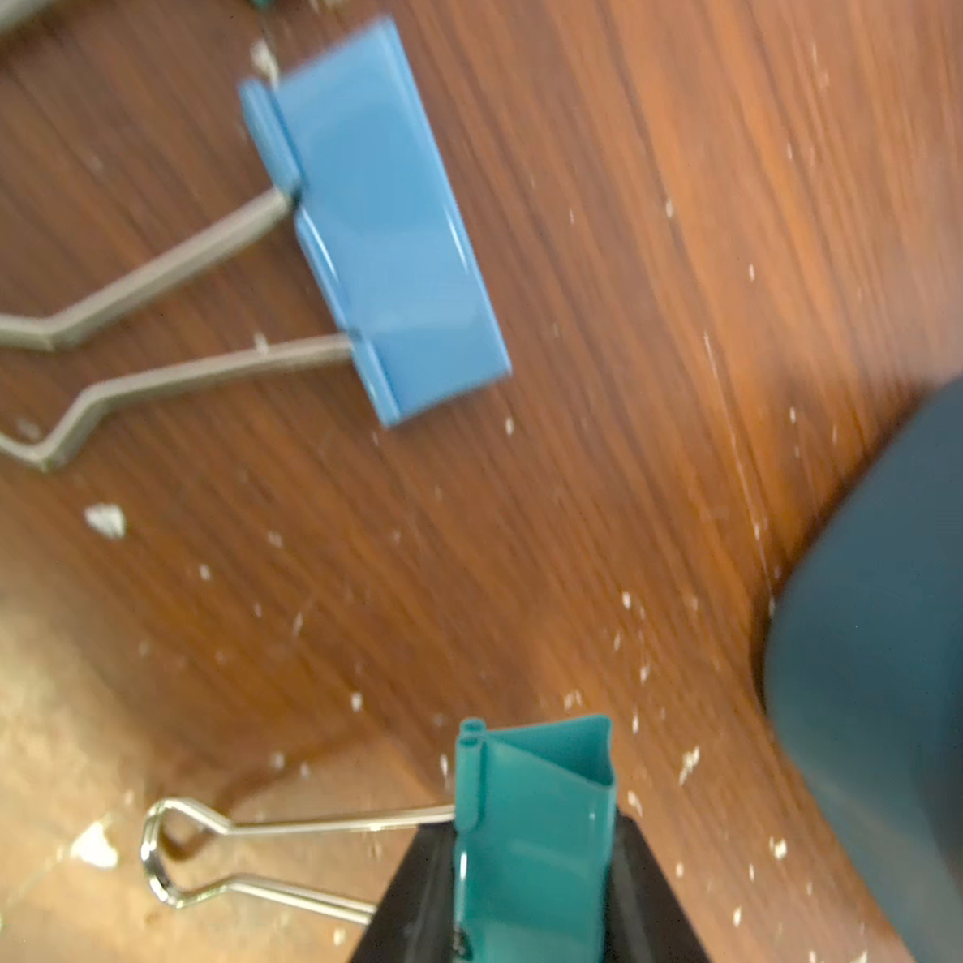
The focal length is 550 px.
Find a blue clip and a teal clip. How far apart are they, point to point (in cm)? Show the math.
Blue clip: at (337, 126), depth: about 8.6 cm
Teal clip: at (532, 775), depth: about 8.4 cm
Difference in the image plane: about 10.0 cm
Depth difference = 8.6 - 8.4 = 0.2 cm
Straight-line distance = sqrt(difference in the image plane^2 + depth difference^2) = sqrt(10.0^2 + 0.2^2) = 10.0 cm
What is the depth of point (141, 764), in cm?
9.4
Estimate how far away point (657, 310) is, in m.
0.13
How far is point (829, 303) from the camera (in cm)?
15.7
